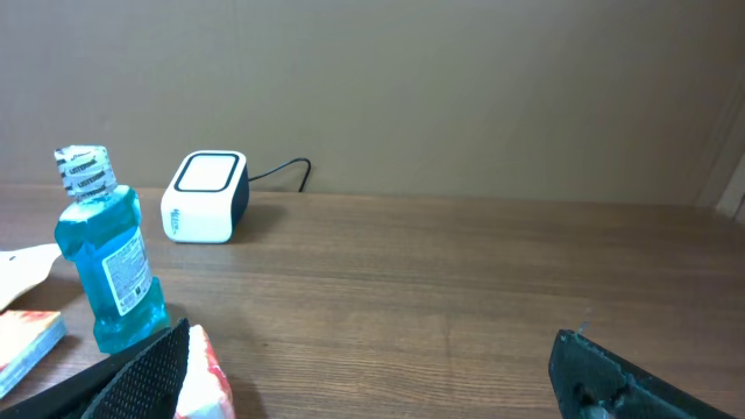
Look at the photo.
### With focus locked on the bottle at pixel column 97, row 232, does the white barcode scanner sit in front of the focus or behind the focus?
Behind the focus.

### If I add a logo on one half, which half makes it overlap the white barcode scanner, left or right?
Left.

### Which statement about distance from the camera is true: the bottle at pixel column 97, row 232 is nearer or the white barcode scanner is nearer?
The bottle is nearer.

